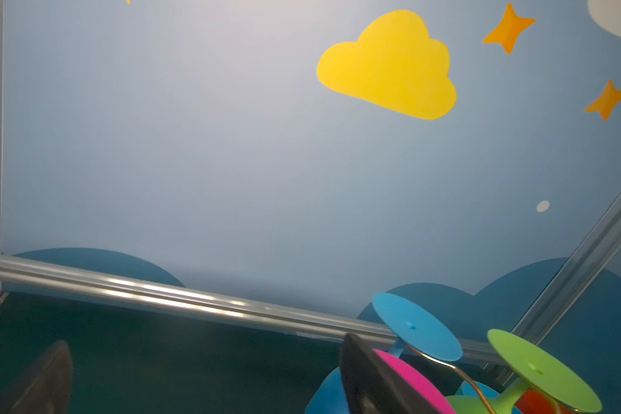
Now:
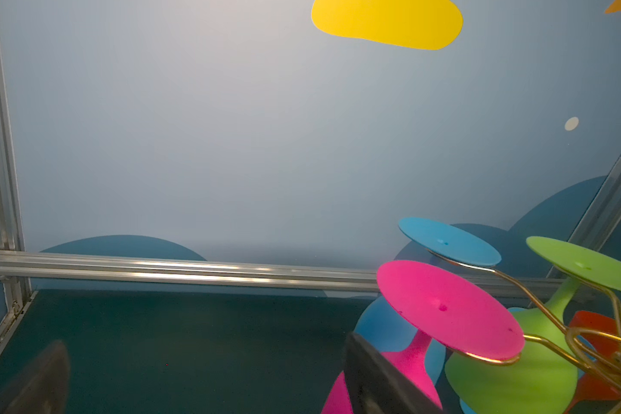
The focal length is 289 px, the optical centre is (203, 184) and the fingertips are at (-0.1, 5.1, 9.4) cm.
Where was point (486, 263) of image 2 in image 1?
[448, 358]
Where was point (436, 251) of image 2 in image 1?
[403, 337]
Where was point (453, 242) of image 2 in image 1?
[421, 326]
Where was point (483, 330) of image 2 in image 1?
out of view
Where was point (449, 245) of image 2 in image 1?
[417, 330]
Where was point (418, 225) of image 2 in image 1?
[391, 303]
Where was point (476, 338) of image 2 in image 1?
out of view
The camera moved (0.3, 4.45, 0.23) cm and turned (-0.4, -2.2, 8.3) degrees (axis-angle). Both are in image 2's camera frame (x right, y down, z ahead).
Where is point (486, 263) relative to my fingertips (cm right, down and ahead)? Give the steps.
In image 1: (448, 358)
Lens distortion: small, but non-square pixels can throw off triangulation
Estimated depth ≈ 23.0 cm
Right of the camera ≈ 22.5 cm
Down from the camera ≈ 5.7 cm
From the fingertips = (right, down, depth) − fingertips = (22.5, 5.7, 23.0) − (-0.1, 5.1, 9.4) = (22.6, 0.6, 13.6) cm
Is that point where the fingertips would close? no
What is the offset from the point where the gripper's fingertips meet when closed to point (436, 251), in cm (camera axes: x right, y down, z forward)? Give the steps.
In image 1: (403, 337)
Lens distortion: small, but non-square pixels can throw off triangulation
Estimated depth ≈ 23.7 cm
Right of the camera ≈ 19.1 cm
Down from the camera ≈ 5.0 cm
From the fingertips = (right, down, depth) − fingertips = (19.1, 5.0, 23.7) − (-0.1, 5.1, 9.4) = (19.2, -0.1, 14.3) cm
Is that point where the fingertips would close? no
